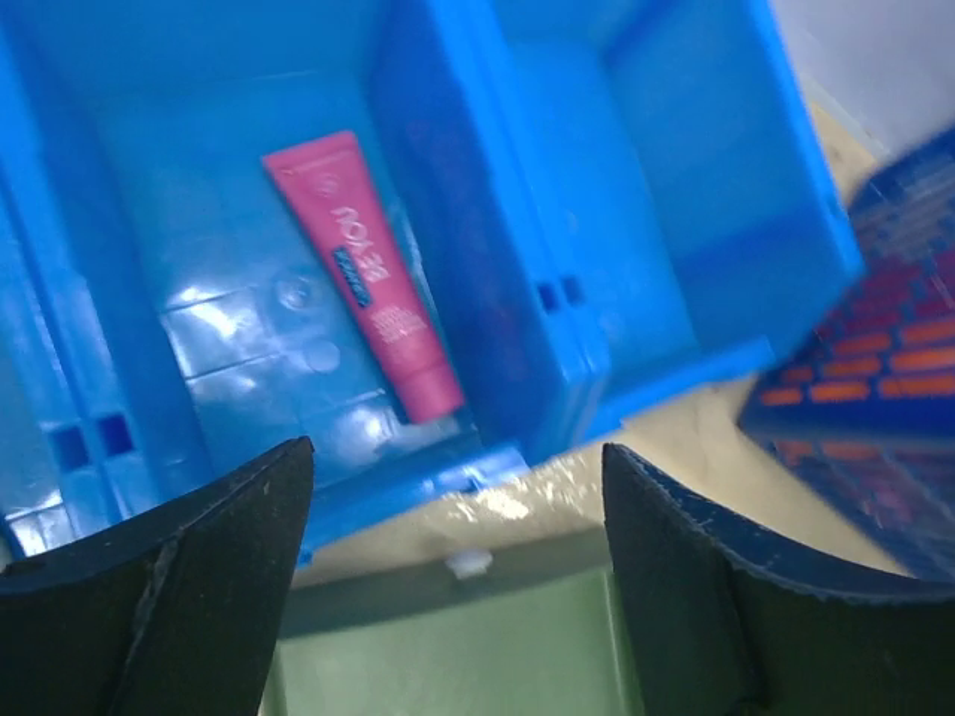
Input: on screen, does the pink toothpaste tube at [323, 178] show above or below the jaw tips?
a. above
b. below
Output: a.
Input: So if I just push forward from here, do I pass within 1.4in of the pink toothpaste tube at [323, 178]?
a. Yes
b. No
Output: b.
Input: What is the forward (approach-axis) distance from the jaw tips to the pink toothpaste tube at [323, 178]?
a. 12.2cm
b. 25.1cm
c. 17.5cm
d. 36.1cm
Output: c.
